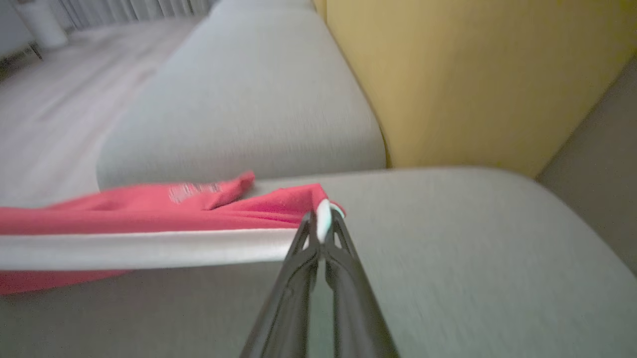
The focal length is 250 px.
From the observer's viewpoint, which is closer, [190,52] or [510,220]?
[510,220]

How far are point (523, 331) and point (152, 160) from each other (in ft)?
1.769

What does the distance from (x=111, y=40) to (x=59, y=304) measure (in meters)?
3.051

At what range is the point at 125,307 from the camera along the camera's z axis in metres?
0.206

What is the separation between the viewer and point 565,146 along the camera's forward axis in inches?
17.08

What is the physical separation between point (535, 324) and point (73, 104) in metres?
2.048

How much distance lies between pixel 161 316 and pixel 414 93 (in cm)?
43.7

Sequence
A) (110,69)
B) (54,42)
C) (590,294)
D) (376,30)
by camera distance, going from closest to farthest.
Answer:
(590,294) < (376,30) < (110,69) < (54,42)

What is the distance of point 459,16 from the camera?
0.291 meters

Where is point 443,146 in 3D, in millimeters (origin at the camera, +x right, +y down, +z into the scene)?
(205, -86, 402)

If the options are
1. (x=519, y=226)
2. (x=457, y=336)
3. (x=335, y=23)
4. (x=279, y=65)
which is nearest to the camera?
(x=457, y=336)

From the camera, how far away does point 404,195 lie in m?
0.303

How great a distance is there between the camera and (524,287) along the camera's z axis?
0.717 ft

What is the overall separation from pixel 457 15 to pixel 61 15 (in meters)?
4.094

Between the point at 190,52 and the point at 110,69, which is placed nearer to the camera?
the point at 190,52

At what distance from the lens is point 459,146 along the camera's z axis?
1.308ft

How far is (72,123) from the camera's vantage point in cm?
118.7

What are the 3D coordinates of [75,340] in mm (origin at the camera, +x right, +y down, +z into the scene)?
(-196, 114, 187)

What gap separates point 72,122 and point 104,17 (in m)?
2.440

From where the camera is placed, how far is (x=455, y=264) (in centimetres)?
23.3

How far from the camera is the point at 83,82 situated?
60.25 inches

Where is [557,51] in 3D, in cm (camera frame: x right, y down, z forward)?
(30.4, -18.8, 29.6)

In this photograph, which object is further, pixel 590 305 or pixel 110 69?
pixel 110 69
